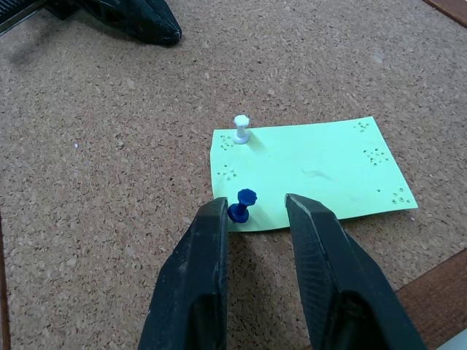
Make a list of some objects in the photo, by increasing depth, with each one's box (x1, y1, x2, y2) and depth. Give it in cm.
1. blue push pin: [228, 189, 257, 223]; 10.8 cm
2. green paper note: [211, 117, 417, 231]; 12.2 cm
3. white push pin: [234, 114, 250, 144]; 12.9 cm
4. cork board: [0, 0, 467, 350]; 13.6 cm

